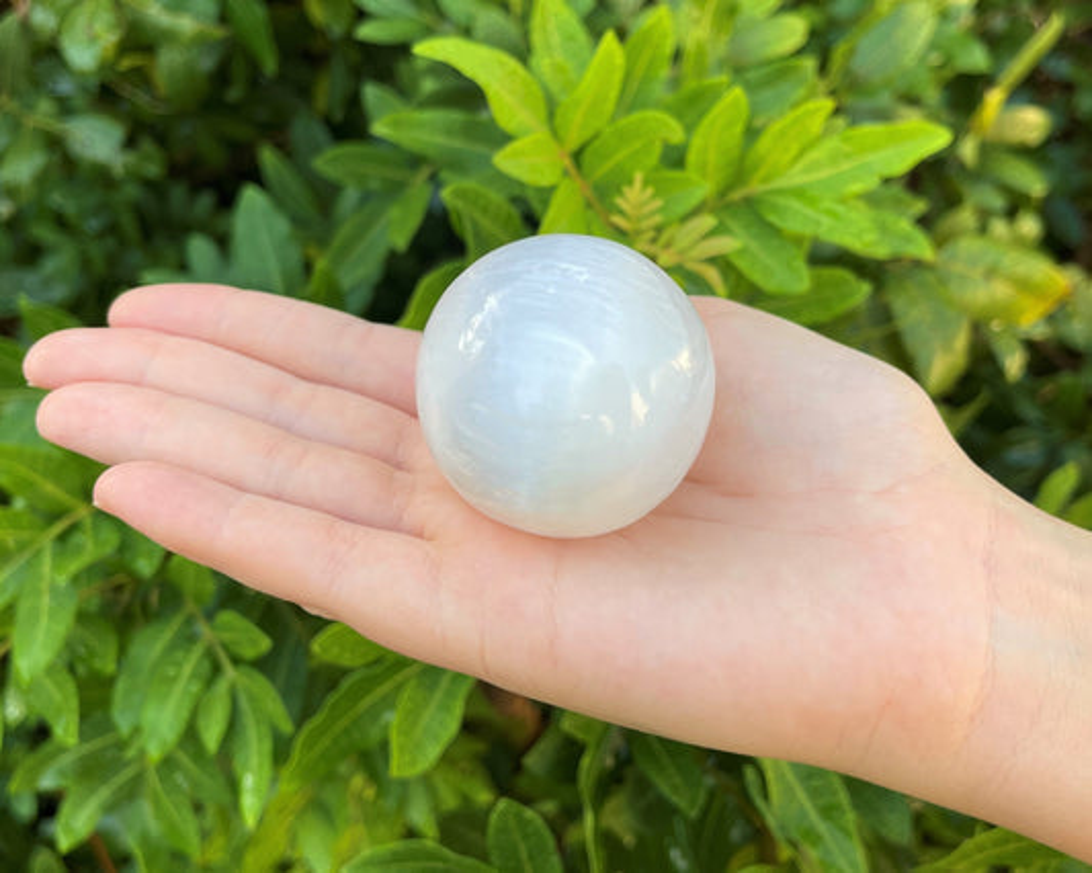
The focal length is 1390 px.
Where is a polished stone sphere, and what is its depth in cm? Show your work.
Position in the image: (564, 386)
Edges: (548, 236), (582, 535)
Size in pixels = sqrt((582 - 548)^2 + (535 - 236)^2) = 301 px
True size ≈ 5.7 cm
Distance = focal length * true size / size in pixels = 1390 * 5.7 / 301 = 26.3 cm
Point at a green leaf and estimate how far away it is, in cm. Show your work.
Position in the image: (863, 156)
Edges: (767, 185), (947, 132)
Size in pixels = sqrt((947 - 767)^2 + (185 - 132)^2) = 188 px
True size ≈ 4.0 cm
Distance = focal length * true size / size in pixels = 1390 * 4.0 / 188 = 29.6 cm
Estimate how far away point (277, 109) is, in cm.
41.5
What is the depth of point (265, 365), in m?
0.307
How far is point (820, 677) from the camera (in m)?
0.266
